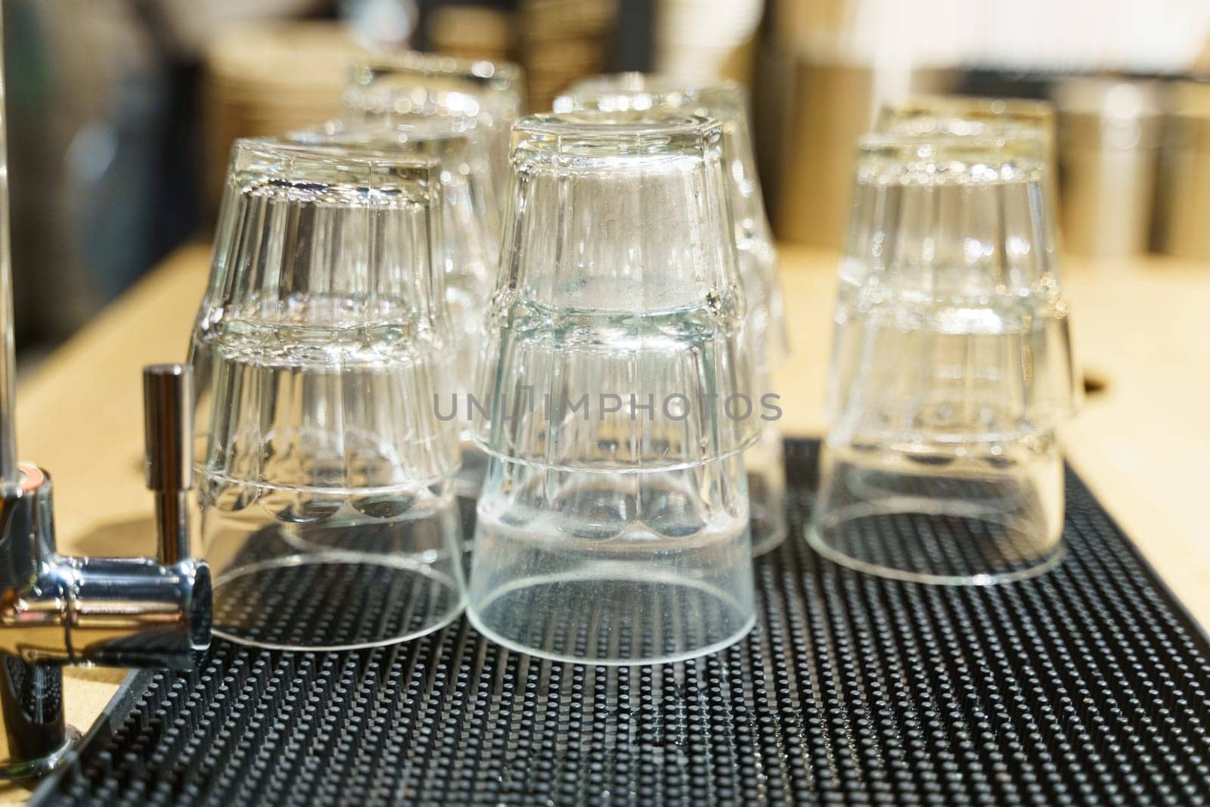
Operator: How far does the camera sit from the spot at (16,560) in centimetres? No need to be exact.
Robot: 60
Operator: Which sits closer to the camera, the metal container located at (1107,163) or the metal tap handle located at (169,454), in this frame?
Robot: metal tap handle
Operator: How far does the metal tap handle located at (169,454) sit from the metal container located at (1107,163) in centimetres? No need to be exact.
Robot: 91
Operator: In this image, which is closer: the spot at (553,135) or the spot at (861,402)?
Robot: spot at (553,135)
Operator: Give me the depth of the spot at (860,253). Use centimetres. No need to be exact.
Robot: 79
